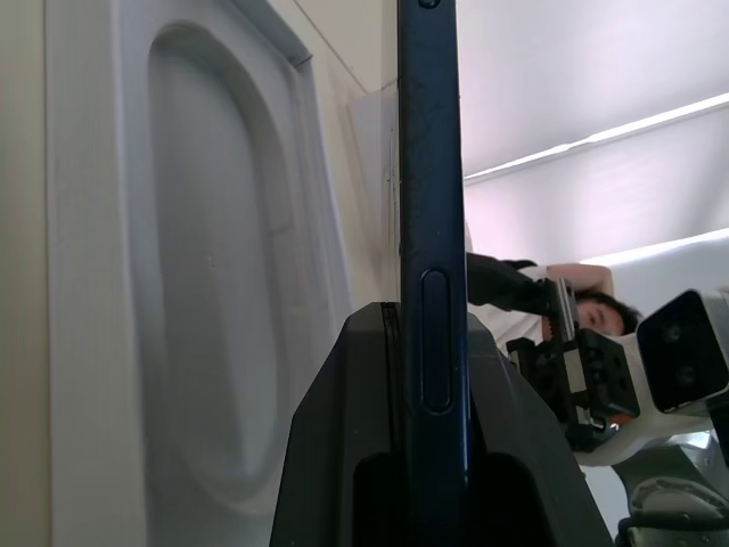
Q1. Is the camera more than 10 in away from the spot at (587, 343)?
A1. no

Q2. Is the camera more than 2 in away from the spot at (82, 161)?
A2. yes

Q3. Is the camera more than 2 in away from the spot at (32, 508)?
A3. yes

